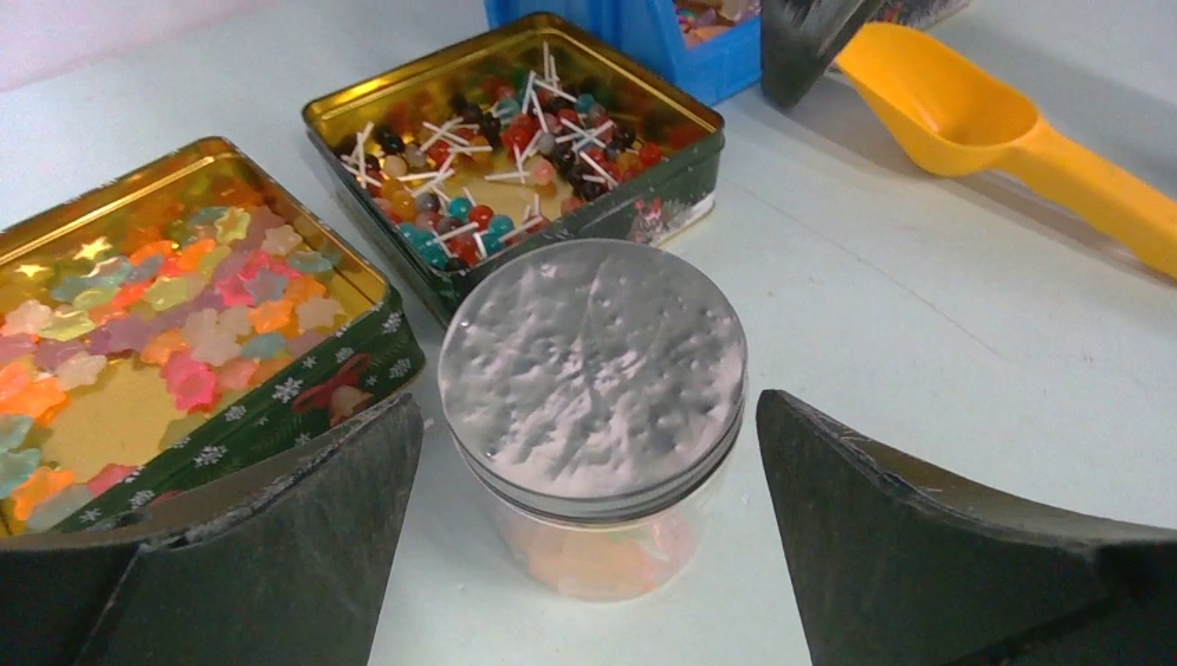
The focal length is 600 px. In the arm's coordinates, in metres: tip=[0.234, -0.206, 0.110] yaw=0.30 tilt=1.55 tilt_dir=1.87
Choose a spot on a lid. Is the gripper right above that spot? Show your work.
Lid: at (594, 361)
Going straight down, the gripper lands at: (583, 408)
Gap right in the image: about 0.003 m
Gap up in the image: about 0.014 m
Image right, in the arm's axes = (cos(yaw), sin(yaw)) = (cos(0.30), sin(0.30)) = (0.955, 0.296)
Image up, in the arm's axes = (-sin(yaw), cos(yaw)) = (-0.296, 0.955)
Move = gap right * image right + gap up * image up = 0.003 * (0.955, 0.296) + 0.014 * (-0.296, 0.955) = (-0.001, 0.014) m
New position = tip + move = (0.234, -0.206) + (-0.001, 0.014) = (0.233, -0.192) m
Distance to move = sqrt((-0.001)^2 + 0.014^2) = 0.014 m
Lined up (within 0.02 m)? 0.014 < 0.02, so yes
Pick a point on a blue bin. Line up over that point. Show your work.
Blue bin: at (712, 68)
Going straight down, the gripper lands at: (583, 408)
Gap right in the image: about 0.073 m
Gap up in the image: about 0.258 m
Image right, in the arm's axes = (cos(yaw), sin(yaw)) = (cos(0.30), sin(0.30)) = (0.955, 0.296)
Image up, in the arm's axes = (-sin(yaw), cos(yaw)) = (-0.296, 0.955)
Move = gap right * image right + gap up * image up = 0.073 * (0.955, 0.296) + 0.258 * (-0.296, 0.955) = (-0.007, 0.268) m
New position = tip + move = (0.234, -0.206) + (-0.007, 0.268) = (0.227, 0.062) m
Distance to move = sqrt((-0.007)^2 + 0.268^2) = 0.268 m
Lined up to begin with (within 0.02 m)? 0.268 >= 0.02, so no
